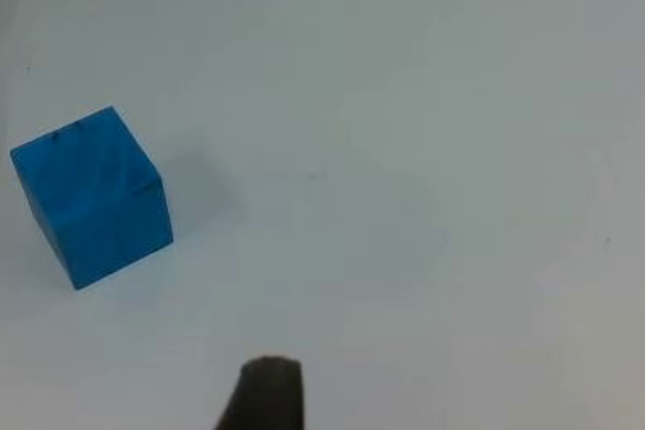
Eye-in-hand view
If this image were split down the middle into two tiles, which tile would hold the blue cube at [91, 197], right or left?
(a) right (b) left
(b)
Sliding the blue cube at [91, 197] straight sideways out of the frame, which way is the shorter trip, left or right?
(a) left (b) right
(a)
